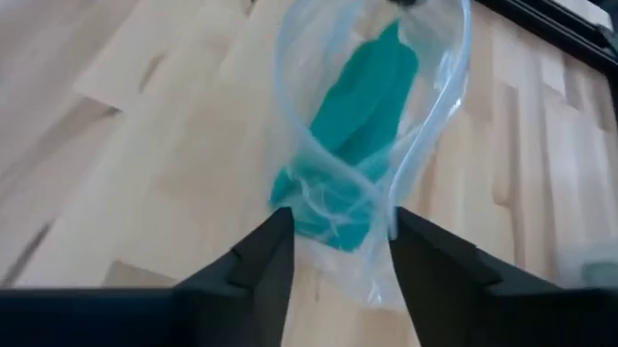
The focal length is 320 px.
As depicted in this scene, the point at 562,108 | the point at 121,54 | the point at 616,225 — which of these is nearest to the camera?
the point at 121,54

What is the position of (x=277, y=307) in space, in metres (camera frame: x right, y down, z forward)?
(-0.008, 0.033, 0.079)

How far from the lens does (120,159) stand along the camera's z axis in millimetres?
241

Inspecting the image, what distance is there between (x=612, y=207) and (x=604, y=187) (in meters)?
0.03

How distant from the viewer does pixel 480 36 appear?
453mm

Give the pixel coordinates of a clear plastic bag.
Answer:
[431, 112]

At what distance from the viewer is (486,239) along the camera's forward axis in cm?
32.5

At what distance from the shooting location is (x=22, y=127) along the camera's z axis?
22.7cm

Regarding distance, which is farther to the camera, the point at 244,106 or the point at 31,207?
the point at 244,106

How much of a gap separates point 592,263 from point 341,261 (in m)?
0.26

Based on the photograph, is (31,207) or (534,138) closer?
(31,207)

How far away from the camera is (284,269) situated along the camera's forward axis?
0.09 m

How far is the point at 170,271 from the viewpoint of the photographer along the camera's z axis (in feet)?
0.74

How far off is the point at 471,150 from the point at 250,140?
0.25 meters

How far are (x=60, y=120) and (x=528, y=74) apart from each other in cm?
55.3

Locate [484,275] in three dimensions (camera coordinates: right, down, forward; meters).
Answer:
(0.034, 0.020, 0.062)

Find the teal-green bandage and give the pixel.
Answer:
(348,143)

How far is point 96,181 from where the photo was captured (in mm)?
230

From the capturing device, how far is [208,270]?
6.5 centimetres
